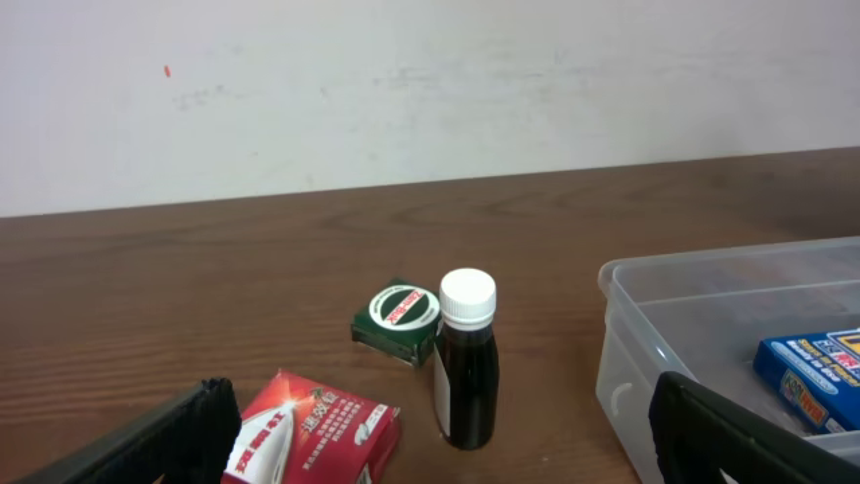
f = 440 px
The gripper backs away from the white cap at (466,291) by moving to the left.
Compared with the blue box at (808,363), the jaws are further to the left in the image.
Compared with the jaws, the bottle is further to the right in the image.
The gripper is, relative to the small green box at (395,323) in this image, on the right.
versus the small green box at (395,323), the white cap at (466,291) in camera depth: closer
